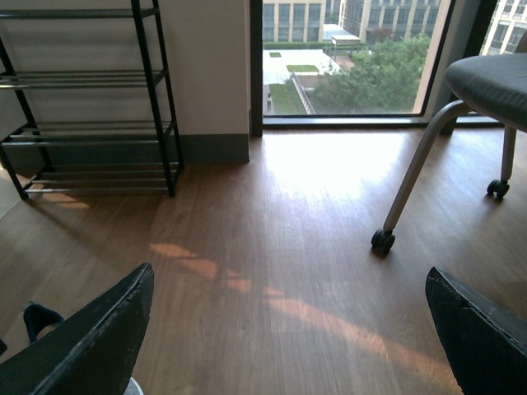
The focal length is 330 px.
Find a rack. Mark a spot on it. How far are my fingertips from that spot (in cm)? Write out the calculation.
Where the fingertips would meet: pixel (289, 275), depth ≈ 10.0 cm
Rack: pixel (44, 136), depth ≈ 117.3 cm
Forward = object depth - fingertip depth = 117.3 - 10.0 = 107.3 cm
Right of the fingertips ≈ -79.8 cm
Down from the fingertips ≈ -25.9 cm
Distance = sqrt(forward^2 + right^2 + down^2) = sqrt(107.3^2 + (-79.8)^2 + (-25.9)^2) = 136.2 cm
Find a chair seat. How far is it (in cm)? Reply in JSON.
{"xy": [489, 82], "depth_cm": 56.8}
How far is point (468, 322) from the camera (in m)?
0.079
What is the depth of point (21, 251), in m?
0.846
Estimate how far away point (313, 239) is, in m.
0.875
